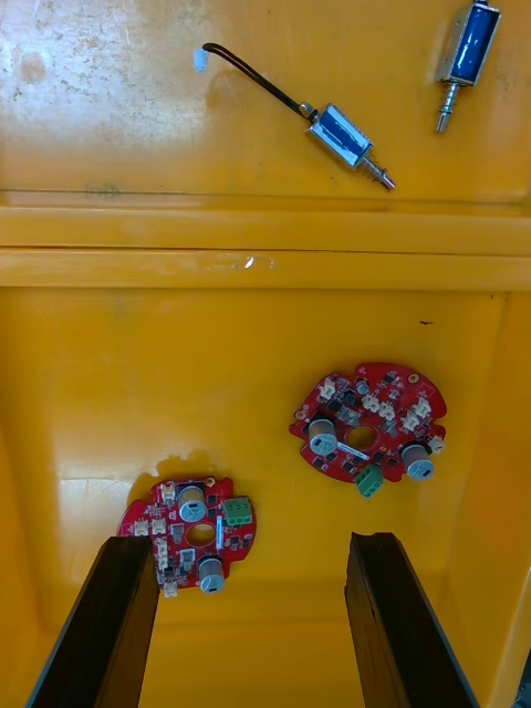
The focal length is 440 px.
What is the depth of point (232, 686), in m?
0.303
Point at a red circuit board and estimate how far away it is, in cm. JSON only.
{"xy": [340, 399], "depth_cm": 25.6}
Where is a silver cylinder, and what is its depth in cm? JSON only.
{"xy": [190, 502], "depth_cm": 26.0}
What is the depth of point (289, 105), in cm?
21.2
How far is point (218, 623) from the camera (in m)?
0.328
